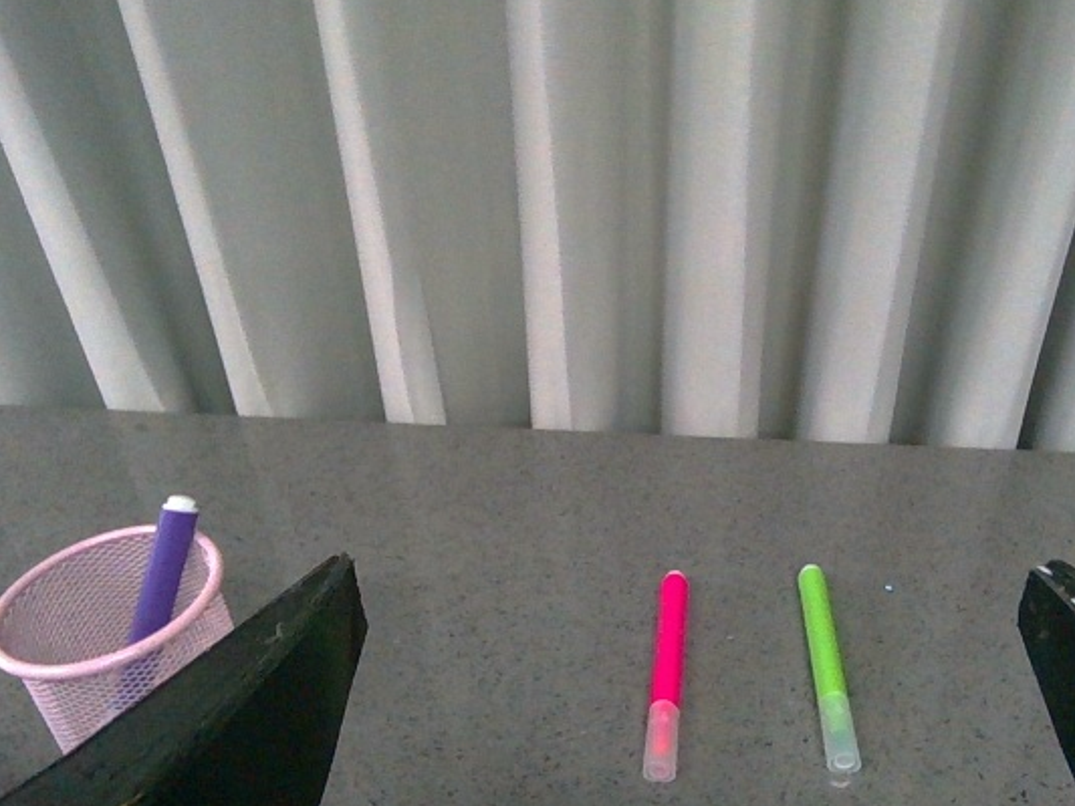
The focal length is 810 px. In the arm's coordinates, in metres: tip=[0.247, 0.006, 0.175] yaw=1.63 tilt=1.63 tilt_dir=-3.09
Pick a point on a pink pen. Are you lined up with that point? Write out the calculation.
Pink pen: pixel (672, 629)
Where the gripper would land if it went straight down: below the picture
Gap right in the picture ≈ 0.019 m
Gap up in the picture ≈ 0.258 m
Picture right, in the arm's axes = (cos(yaw), sin(yaw)) = (cos(1.63), sin(1.63)) = (-0.059, 0.998)
Picture up, in the arm's axes = (-sin(yaw), cos(yaw)) = (-0.998, -0.059)
Move = gap right · picture right + gap up · picture up = 0.019 · (-0.059, 0.998) + 0.258 · (-0.998, -0.059) = (-0.259, 0.004) m
Target = tip + move = (0.247, 0.006) + (-0.259, 0.004) = (-0.012, 0.010) m
Length of the move = √((-0.259)² + 0.004²) = 0.259 m
Lined up (within 0.02 m)? 0.259 ≥ 0.02, so no
